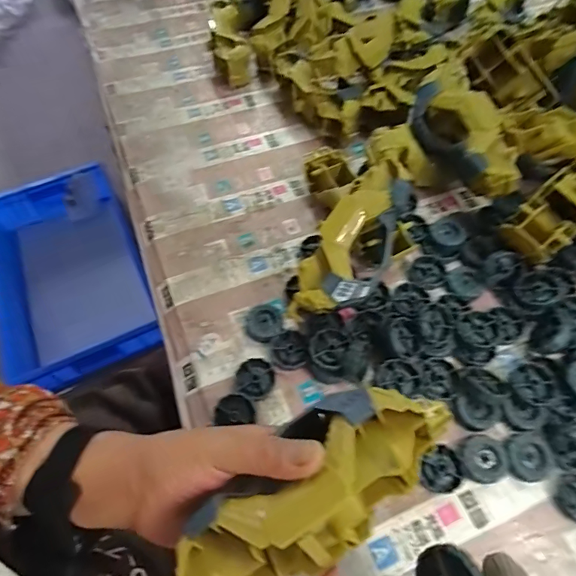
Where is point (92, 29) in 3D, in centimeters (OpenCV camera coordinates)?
(-34.2, -45.1, 73.2)

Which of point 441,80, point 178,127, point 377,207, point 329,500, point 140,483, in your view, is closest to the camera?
point 329,500

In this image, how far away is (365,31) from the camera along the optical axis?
588mm

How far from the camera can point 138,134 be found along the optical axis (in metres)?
0.593

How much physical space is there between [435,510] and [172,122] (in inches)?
22.68

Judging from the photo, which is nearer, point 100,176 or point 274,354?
point 274,354

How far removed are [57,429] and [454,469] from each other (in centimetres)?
31.0

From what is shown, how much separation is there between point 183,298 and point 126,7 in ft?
2.170

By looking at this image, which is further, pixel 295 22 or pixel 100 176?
pixel 100 176

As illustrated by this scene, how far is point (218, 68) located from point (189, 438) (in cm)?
60.7

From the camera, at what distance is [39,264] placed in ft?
4.407

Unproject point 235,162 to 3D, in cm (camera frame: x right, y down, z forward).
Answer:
(-7.0, -16.8, 56.0)

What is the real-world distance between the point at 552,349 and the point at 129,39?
77.2 centimetres

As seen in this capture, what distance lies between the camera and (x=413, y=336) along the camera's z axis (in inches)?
15.62

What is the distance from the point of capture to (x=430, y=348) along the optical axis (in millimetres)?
402

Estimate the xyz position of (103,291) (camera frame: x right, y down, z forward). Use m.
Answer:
(-0.578, 0.011, 1.312)

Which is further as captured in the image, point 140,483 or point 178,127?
point 178,127

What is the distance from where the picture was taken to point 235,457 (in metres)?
0.244

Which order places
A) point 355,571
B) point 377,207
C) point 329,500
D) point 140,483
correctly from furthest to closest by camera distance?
point 377,207 > point 355,571 > point 140,483 > point 329,500

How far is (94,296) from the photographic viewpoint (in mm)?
1311

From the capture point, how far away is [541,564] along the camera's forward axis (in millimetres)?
332

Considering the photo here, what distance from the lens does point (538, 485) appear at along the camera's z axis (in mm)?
357

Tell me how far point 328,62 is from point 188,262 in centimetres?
30.8
